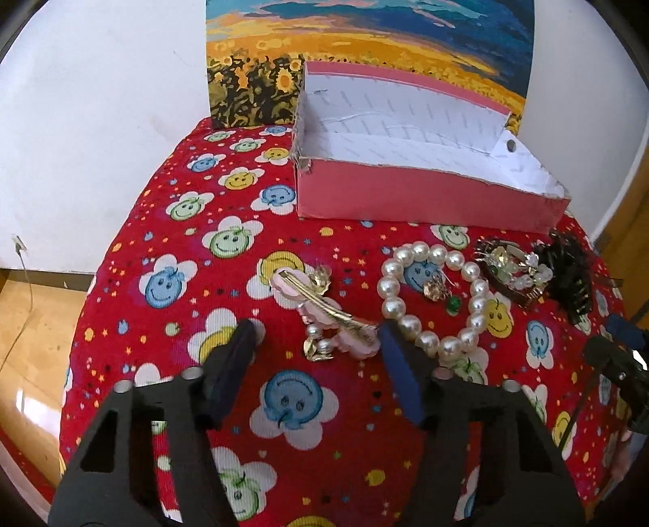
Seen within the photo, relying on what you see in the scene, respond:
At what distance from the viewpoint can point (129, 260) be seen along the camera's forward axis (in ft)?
0.47

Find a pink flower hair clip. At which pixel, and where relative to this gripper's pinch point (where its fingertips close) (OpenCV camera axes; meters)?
[325,314], offset (0.004, -0.008, -0.010)

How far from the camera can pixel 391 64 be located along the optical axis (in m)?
0.24

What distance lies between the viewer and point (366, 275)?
0.486ft

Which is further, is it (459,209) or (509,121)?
(509,121)

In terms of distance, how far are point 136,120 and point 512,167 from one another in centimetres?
59.8

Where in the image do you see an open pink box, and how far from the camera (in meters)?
(426, 199), 0.157 meters

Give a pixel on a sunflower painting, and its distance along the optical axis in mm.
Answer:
(365, 53), 233 mm

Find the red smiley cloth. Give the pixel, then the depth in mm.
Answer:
(175, 227), 165 mm

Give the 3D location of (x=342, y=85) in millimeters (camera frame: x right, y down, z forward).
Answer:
(28, -192, 228)

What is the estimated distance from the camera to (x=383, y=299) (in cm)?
13.8

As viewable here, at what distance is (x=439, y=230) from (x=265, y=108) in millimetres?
262

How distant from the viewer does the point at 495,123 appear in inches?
9.34

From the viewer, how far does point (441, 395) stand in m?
0.06

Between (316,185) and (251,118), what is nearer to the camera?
(316,185)

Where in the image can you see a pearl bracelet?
(434, 300)

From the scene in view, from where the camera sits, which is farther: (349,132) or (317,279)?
(349,132)

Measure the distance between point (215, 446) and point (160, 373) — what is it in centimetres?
4.7

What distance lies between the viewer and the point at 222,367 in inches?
3.05

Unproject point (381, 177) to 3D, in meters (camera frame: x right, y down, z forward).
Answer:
(0.039, -0.050, 0.144)

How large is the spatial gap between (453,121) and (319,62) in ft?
0.60

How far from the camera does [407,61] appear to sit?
23.6 centimetres
